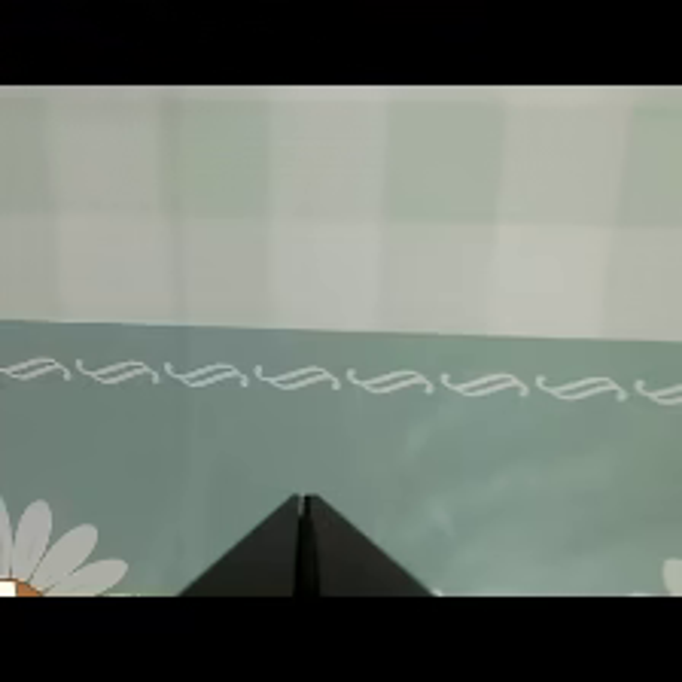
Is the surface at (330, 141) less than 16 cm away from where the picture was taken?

nope

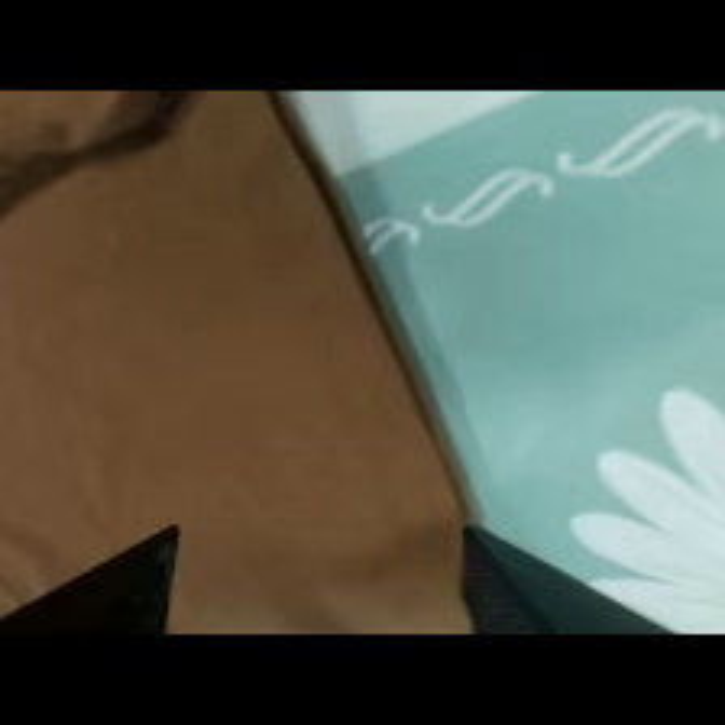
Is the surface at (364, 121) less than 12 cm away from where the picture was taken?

nope

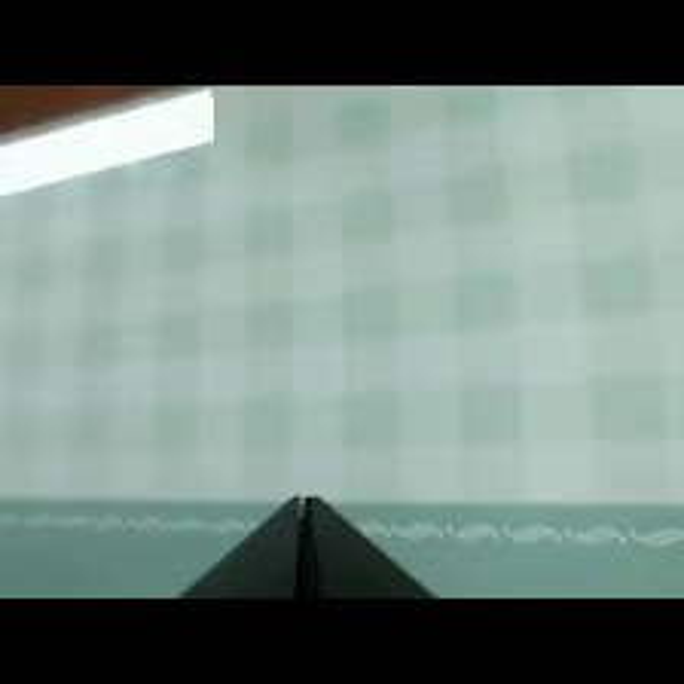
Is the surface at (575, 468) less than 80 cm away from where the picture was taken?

yep

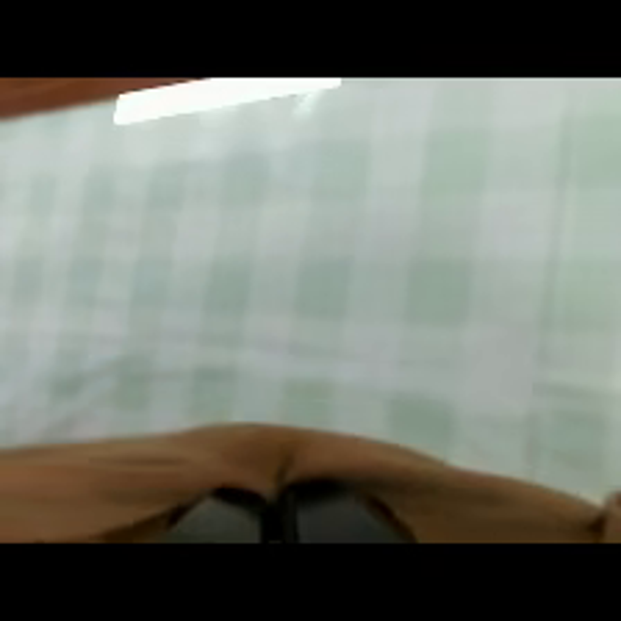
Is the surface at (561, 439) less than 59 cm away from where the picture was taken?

yep

